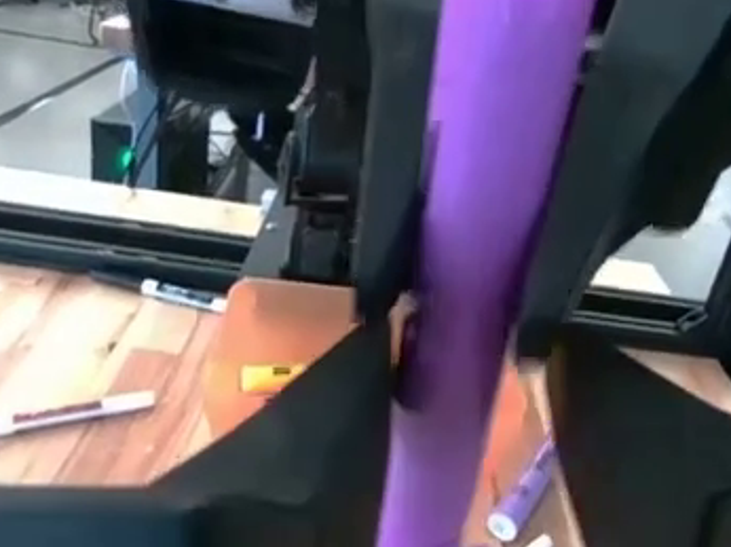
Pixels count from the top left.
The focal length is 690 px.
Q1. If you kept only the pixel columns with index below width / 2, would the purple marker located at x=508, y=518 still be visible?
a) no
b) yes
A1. a

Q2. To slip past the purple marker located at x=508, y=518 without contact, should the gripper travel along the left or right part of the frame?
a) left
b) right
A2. a

